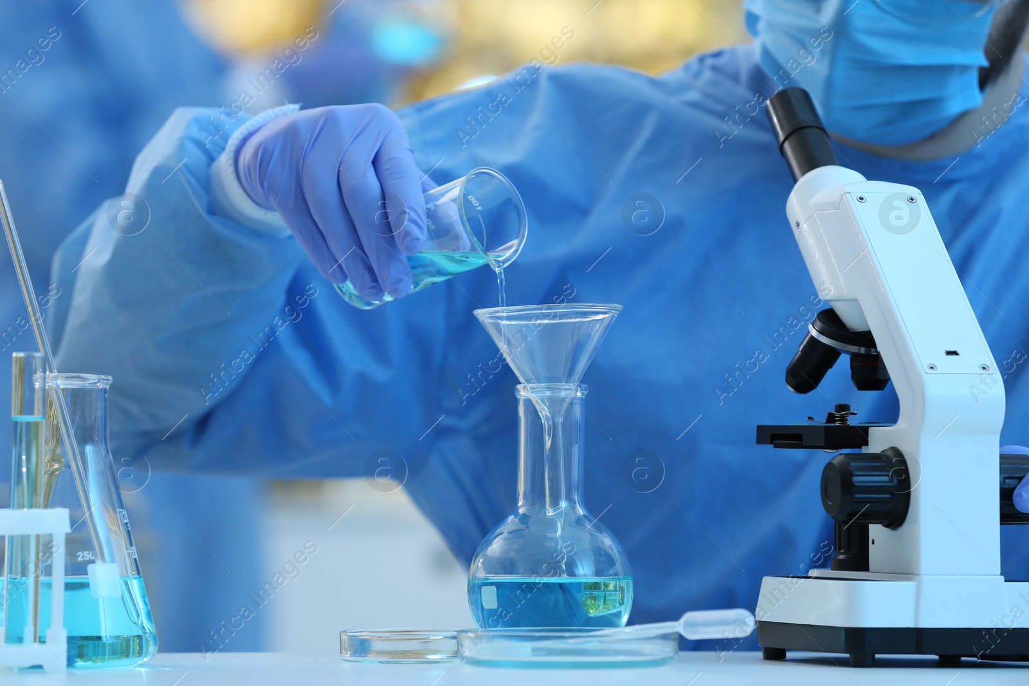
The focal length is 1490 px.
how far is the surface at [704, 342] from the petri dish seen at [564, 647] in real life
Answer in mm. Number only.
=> 339
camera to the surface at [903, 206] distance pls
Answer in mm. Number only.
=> 651
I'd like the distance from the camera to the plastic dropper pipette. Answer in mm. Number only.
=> 576
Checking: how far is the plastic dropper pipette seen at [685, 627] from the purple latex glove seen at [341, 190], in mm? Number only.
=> 325
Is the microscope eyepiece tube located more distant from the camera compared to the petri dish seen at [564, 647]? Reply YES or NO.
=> YES
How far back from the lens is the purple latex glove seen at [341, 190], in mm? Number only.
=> 787
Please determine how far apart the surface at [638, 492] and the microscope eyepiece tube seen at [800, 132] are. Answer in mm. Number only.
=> 265
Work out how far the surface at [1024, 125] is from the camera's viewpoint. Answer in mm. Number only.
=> 904
